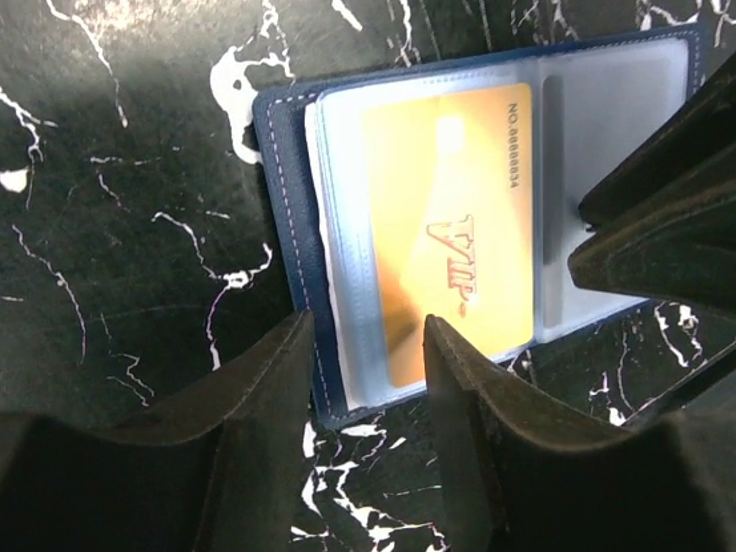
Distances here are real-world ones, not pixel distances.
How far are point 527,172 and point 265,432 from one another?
114mm

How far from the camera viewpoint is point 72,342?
0.137 meters

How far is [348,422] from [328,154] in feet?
0.300

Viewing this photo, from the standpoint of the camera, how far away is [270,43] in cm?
13.1

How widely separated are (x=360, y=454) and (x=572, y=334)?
9.5 centimetres

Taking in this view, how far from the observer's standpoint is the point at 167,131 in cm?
12.9

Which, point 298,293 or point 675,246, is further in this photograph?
point 298,293

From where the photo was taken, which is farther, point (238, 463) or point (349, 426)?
point (349, 426)

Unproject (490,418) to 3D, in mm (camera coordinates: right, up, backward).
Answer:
(18, -21, -76)

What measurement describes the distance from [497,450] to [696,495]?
0.116ft

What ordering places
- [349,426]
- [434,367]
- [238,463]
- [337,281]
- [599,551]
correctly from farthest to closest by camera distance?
[349,426] → [337,281] → [434,367] → [238,463] → [599,551]

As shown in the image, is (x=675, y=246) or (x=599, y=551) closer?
(x=599, y=551)

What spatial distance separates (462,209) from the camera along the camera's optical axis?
153mm

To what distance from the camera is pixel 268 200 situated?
14.4 centimetres

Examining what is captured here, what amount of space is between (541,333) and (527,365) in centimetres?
2.3

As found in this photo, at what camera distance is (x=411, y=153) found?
0.465ft

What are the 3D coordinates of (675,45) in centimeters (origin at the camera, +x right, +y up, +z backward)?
(10.5, 7.8, -17.2)

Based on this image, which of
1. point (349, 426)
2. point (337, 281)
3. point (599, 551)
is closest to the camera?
point (599, 551)

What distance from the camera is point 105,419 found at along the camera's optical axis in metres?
0.147

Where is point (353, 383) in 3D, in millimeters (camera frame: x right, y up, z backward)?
(-4, -34, -164)

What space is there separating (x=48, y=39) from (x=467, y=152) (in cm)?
10.6

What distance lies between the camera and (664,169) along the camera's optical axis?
145mm

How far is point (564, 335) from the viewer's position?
0.628 ft
